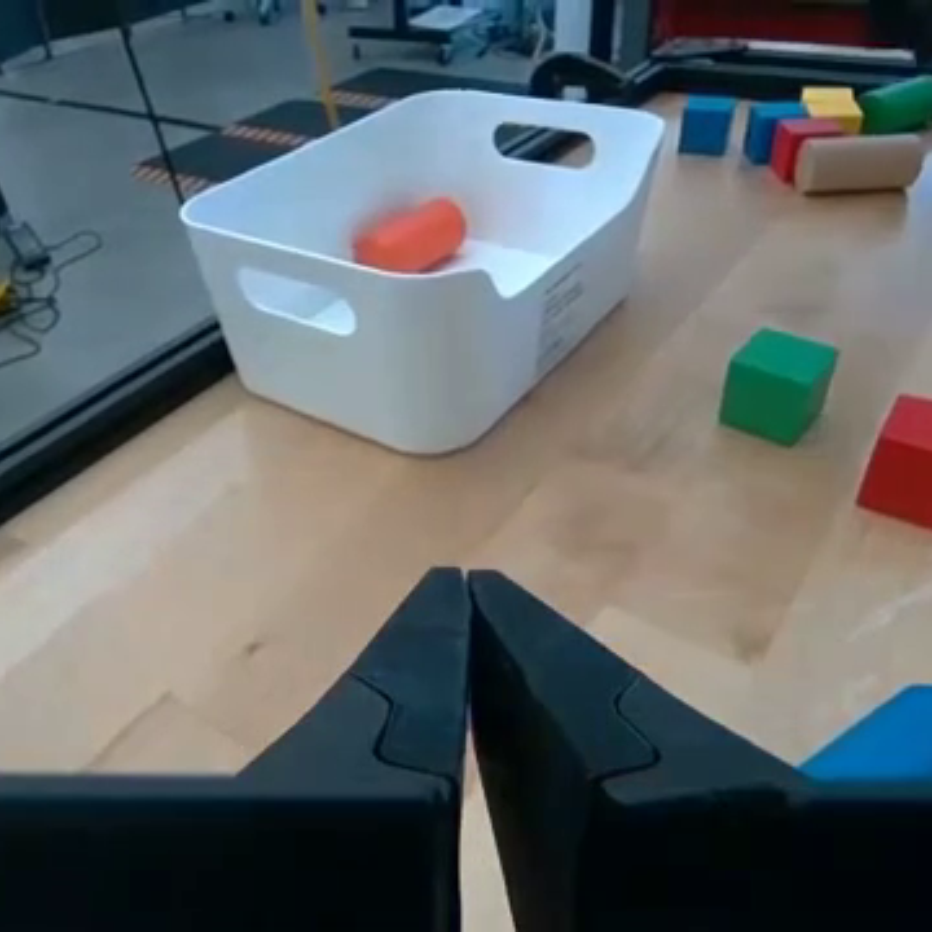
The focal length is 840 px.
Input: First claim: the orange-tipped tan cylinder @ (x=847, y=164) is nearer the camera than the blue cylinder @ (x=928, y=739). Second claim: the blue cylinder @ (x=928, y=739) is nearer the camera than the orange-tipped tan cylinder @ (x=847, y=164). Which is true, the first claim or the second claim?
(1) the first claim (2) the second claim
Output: 2
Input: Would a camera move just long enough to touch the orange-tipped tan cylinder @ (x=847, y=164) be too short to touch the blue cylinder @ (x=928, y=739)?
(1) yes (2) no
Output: 2
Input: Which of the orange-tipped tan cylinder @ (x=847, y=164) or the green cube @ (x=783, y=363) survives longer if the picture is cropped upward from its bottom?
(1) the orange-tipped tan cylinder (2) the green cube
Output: 1
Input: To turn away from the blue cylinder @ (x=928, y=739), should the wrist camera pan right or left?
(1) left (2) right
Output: 1
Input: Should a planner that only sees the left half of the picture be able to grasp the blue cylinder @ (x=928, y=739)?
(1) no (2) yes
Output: 1
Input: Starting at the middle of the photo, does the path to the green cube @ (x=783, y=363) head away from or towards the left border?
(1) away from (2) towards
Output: 1
